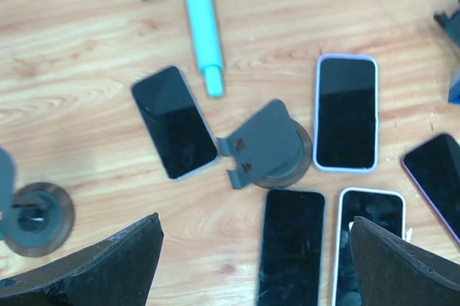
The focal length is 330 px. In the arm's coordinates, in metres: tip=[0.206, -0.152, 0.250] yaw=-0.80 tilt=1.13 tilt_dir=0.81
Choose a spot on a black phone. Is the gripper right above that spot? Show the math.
Black phone: pixel (171, 113)
Where the gripper would land: (270, 247)
Error right in the image ~ -0.127 m
Error up in the image ~ 0.166 m
Image right, in the arm's axes = (cos(yaw), sin(yaw)) = (cos(-0.80), sin(-0.80)) = (0.697, -0.717)
Image up, in the arm's axes = (-sin(yaw), cos(yaw)) = (0.717, 0.697)
Move = error right * image right + error up * image up = -0.127 * (0.697, -0.717) + 0.166 * (0.717, 0.697) = (0.031, 0.207) m
Target = tip + move = (0.206, -0.152) + (0.031, 0.207) = (0.237, 0.055) m
Length of the move = sqrt(0.031**2 + 0.207**2) = 0.209 m
Lined up (within 0.02 m)? 0.209 >= 0.02, so no
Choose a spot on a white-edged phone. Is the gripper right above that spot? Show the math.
White-edged phone: pixel (376, 204)
Where the gripper would land: (270, 247)
Error right in the image ~ 0.122 m
Error up in the image ~ 0.049 m
Image right, in the arm's axes = (cos(yaw), sin(yaw)) = (cos(-0.80), sin(-0.80)) = (0.697, -0.717)
Image up, in the arm's axes = (-sin(yaw), cos(yaw)) = (0.717, 0.697)
Move = error right * image right + error up * image up = 0.122 * (0.697, -0.717) + 0.049 * (0.717, 0.697) = (0.120, -0.053) m
Target = tip + move = (0.206, -0.152) + (0.120, -0.053) = (0.326, -0.205) m
Length of the move = sqrt(0.120**2 + (-0.053)**2) = 0.131 m
Lined up (within 0.02 m)? 0.131 >= 0.02, so no
